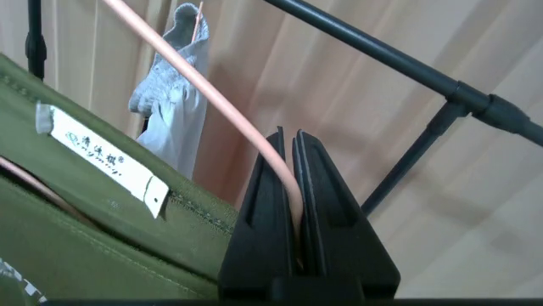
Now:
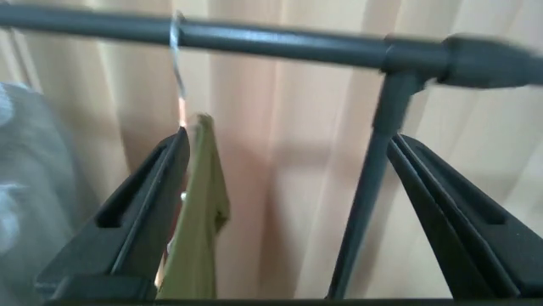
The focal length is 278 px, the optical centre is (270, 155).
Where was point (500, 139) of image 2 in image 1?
[484, 169]
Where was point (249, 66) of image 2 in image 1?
[334, 47]
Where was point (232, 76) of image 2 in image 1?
[319, 49]
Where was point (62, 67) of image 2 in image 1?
out of view
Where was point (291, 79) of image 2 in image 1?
[359, 68]
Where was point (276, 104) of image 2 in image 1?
[339, 82]
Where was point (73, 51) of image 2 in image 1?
out of view
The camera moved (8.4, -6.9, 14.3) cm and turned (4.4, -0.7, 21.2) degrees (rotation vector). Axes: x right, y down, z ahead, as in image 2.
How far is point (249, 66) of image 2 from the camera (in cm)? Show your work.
In image 1: (334, 47)
Lens distortion: small
Without the rotation = (334, 47) rotated by (-4.4, 0.7, -21.2) degrees = (297, 54)
Disparity in x = 297 − 249 = 48 px
Pixels from centre = 297 − 270 = 27 px
Depth = (focal length × move right − pixels from centre × move ahead) ÷ disparity = (278 × 8.4 − 27 × 14.3) ÷ 48 = (2335.2 − 386.1) ÷ 48 = 1949.1 ÷ 48 = 40.6 cm
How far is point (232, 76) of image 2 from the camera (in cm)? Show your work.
In image 1: (319, 49)
Lens distortion: small
Without the rotation = (319, 49) rotated by (-4.4, 0.7, -21.2) degrees = (284, 61)
Disparity in x = 284 − 232 = 52 px
Pixels from centre = 284 − 270 = 14 px
Depth = (focal length × move right − pixels from centre × move ahead) ÷ disparity = (278 × 8.4 − 14 × 14.3) ÷ 52 = (2335.2 − 200.2) ÷ 52 = 2135 ÷ 52 = 41.1 cm
